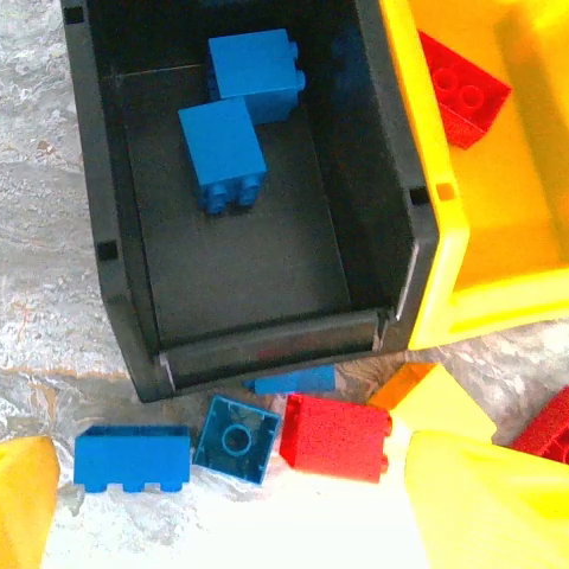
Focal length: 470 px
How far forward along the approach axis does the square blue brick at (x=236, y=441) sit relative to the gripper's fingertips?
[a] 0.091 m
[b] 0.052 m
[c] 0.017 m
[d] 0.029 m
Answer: a
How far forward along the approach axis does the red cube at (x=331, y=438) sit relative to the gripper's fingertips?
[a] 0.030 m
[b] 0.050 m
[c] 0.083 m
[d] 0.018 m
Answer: c
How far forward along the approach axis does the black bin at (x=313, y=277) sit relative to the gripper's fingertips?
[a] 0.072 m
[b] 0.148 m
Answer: b
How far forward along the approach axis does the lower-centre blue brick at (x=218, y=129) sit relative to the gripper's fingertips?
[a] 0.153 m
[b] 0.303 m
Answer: a
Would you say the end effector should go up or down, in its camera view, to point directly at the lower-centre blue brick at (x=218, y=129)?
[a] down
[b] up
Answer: b
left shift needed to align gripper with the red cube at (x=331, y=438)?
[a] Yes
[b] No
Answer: b
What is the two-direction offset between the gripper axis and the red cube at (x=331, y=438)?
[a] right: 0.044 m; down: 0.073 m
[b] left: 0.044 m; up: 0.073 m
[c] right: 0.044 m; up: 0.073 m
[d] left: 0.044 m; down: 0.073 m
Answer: a
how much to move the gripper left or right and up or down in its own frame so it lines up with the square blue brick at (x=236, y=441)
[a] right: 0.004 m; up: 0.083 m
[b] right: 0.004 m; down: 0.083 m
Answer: b
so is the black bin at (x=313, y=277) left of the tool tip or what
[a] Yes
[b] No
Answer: b
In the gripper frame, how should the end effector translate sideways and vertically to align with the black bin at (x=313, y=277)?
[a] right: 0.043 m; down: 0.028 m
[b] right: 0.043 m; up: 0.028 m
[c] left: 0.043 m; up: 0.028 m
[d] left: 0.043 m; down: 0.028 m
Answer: a
